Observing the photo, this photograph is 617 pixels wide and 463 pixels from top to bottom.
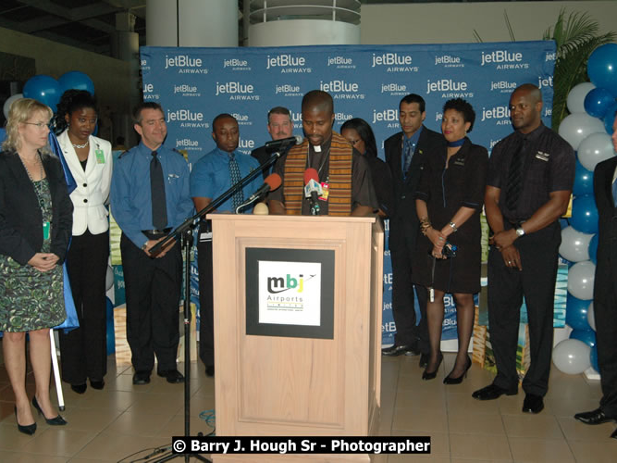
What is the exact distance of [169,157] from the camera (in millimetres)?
4208

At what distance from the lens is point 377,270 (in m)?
3.03

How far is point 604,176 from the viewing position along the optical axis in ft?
11.4

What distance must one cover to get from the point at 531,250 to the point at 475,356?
1.37m

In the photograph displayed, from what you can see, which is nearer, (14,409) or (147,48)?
(14,409)

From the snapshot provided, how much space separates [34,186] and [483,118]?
361 centimetres

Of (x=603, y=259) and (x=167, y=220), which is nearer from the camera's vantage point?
(x=603, y=259)

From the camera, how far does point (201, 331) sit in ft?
14.8

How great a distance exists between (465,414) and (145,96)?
12.7 ft

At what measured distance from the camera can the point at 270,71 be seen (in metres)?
5.27

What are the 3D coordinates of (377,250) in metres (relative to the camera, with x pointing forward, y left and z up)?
(3.00, -0.36, -0.10)

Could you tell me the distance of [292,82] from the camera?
5.24m

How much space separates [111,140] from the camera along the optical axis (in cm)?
1611

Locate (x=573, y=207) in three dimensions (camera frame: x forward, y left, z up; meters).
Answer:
(4.29, -2.00, 0.18)

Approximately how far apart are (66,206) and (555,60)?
4060 mm

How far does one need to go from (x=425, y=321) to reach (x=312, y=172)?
2.51m

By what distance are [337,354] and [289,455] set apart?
57 centimetres

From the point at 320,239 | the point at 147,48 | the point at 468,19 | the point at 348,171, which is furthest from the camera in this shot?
the point at 468,19

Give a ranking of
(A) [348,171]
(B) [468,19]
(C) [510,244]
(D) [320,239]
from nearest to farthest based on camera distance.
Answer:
1. (D) [320,239]
2. (A) [348,171]
3. (C) [510,244]
4. (B) [468,19]

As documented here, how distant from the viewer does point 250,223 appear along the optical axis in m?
2.66

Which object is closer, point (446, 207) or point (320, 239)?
point (320, 239)

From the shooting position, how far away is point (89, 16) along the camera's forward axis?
1495 cm

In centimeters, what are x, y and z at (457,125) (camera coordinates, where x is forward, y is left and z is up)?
(394, -103, 73)
